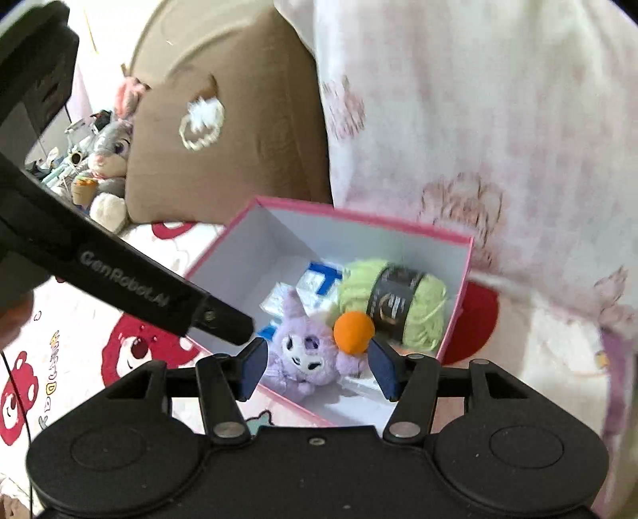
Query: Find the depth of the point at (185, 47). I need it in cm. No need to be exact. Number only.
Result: 47
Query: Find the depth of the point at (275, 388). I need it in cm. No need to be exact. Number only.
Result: 29
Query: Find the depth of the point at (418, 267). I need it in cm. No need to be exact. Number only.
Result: 31
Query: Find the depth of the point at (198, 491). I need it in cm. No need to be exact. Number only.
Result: 4
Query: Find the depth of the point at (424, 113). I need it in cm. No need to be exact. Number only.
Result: 25
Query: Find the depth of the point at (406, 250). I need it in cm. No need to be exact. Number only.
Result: 31
